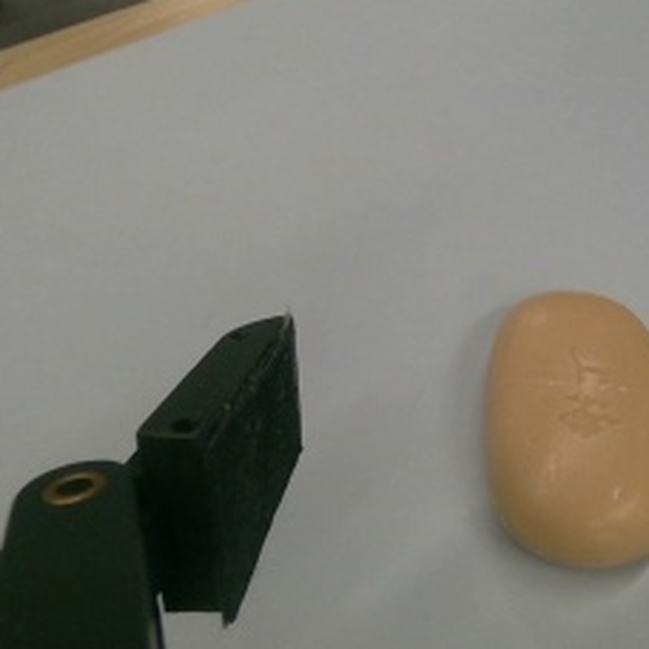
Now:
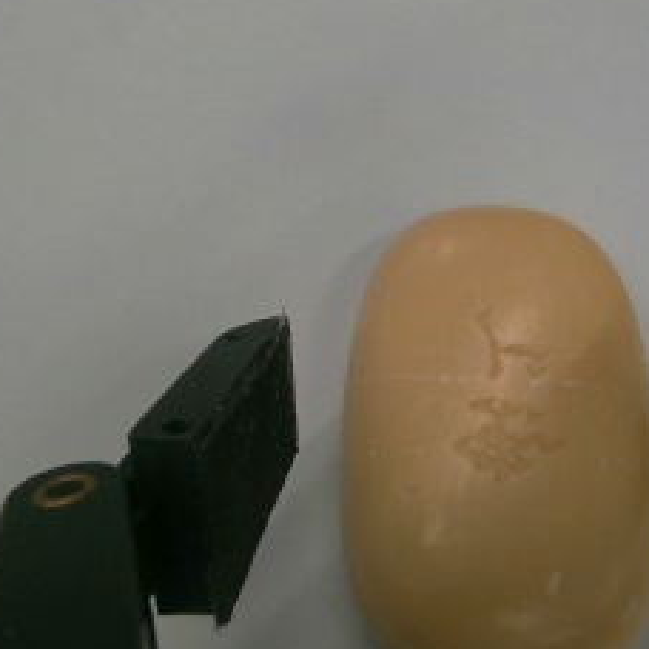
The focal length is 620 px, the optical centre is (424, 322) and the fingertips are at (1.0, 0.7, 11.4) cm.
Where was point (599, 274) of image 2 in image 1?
[639, 331]
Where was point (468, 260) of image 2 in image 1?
[561, 318]
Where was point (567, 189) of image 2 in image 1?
[619, 282]
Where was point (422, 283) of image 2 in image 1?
[532, 330]
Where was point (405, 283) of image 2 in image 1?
[521, 330]
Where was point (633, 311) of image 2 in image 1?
out of view
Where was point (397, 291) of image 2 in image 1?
[515, 335]
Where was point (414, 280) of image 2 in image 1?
[526, 329]
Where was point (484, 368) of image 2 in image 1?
[573, 378]
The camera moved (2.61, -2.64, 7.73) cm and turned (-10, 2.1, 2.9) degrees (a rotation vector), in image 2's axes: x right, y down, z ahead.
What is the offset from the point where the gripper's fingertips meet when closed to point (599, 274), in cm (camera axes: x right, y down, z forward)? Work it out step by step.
In image 1: (639, 331)
Lens distortion: small
Without the rotation = (639, 331) rotated by (10, -2.1, -2.9) degrees = (614, 212)
Shift in y = 212 - 274 = -62 px
Pixels from centre = 212 - 322 = -110 px
Depth = (focal length · move down - pixels from centre · move ahead) / shift = (620 · (-2.64) - (-110) · 7.73) / (-62) = (-1636.8 - (-850.3)) / (-62) = -786.5 / (-62) = 12.7 cm
Right of the camera = (x - centre x) · depth / focal length = (599 - 424) · 12.7 / 620 = 3.6 cm
Down from the camera = (y - centre y) · depth / focal length = (274 - 322) · 12.7 / 620 = -1.0 cm
From the fingertips = (right, down, depth) - fingertips = (3.6, -1.0, 12.7) - (1.0, 0.7, 11.4) = (2.6, -1.7, 1.3) cm
Would closing now pinch that exact spot? no
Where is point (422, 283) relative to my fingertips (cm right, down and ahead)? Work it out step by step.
In image 1: (532, 330)
Lens distortion: small
Without the rotation = (532, 330) rotated by (10, -2.1, -2.9) degrees = (508, 216)
Shift in x = 508 - 422 = 86 px
Pixels from centre = 508 - 424 = 84 px
Depth = (focal length · move right - pixels from centre · move ahead) / shift = (620 · 2.61 - 84 · 7.73) / 86 = (1618.2 - 649.32) / 86 = 968.88 / 86 = 11.3 cm
Right of the camera = (x - centre x) · depth / focal length = (422 - 424) · 11.3 / 620 = 0.0 cm
Down from the camera = (y - centre y) · depth / focal length = (283 - 322) · 11.3 / 620 = -0.7 cm
From the fingertips = (right, down, depth) - fingertips = (0.0, -0.7, 11.3) - (1.0, 0.7, 11.4) = (-1.0, -1.4, -0.1) cm
Would closing now pinch that exact spot? maybe
